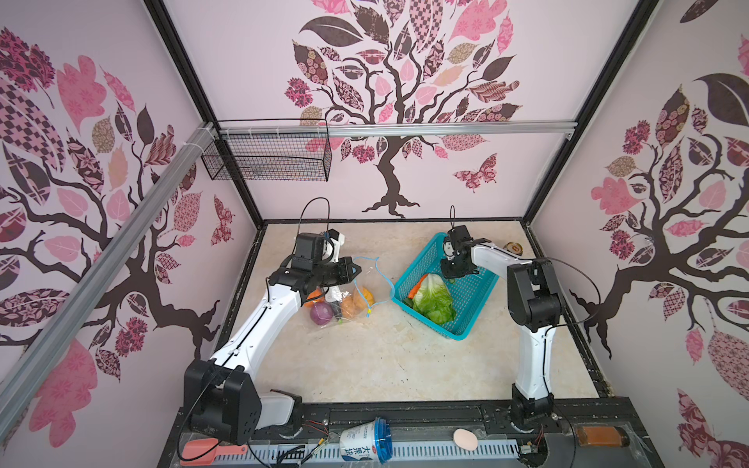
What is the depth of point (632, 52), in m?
0.754
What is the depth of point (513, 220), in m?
1.256
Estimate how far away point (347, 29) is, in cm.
74.1
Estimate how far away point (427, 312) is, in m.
0.888
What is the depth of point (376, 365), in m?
0.854
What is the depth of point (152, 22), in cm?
69.3
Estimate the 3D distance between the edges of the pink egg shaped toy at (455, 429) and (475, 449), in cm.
6.5
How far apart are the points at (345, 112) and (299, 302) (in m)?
0.648
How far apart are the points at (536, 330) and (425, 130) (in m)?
0.690
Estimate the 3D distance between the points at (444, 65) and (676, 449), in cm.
112.7
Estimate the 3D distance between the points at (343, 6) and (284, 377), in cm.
101.7
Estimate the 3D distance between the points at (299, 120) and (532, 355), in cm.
94.0
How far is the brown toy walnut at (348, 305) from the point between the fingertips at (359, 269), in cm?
16.2
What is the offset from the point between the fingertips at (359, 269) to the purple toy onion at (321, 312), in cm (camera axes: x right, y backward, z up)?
-12.8, -8.0, -14.4
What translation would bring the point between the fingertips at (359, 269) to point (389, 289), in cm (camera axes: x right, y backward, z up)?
8.8, -4.6, -6.6
